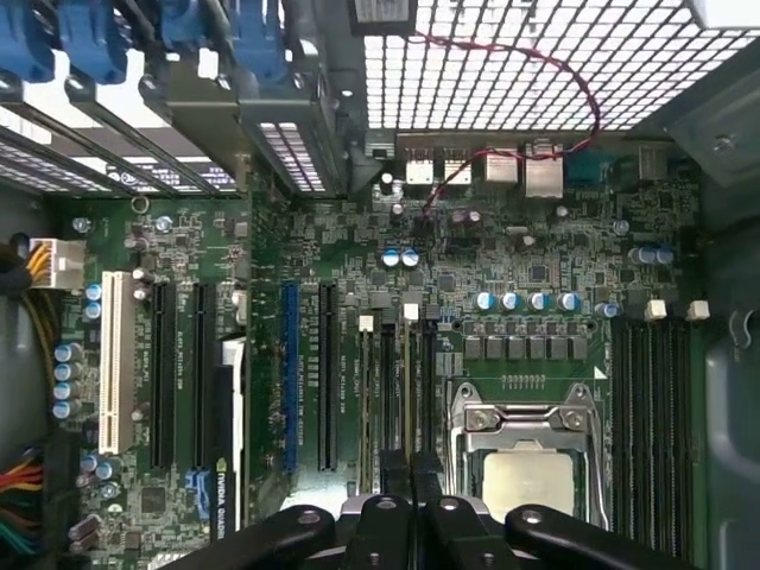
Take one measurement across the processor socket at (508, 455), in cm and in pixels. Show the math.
Physical span: about 7.5 cm
Edge pixels: (447, 455), (601, 455)
Span in pixels = 601 - 447 = 154 px
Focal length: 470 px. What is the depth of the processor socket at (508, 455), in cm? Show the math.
Distance from the camera = focal length * physical span / span in pixels = 470 * 7.5 / 154 = 22.9 cm
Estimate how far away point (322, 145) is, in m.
0.16
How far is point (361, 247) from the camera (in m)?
0.23
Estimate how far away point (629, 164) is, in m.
0.22
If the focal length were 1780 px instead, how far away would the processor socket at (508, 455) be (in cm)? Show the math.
Distance from the camera = focal length * physical span / span in pixels = 1780 * 7.5 / 154 = 86.7 cm
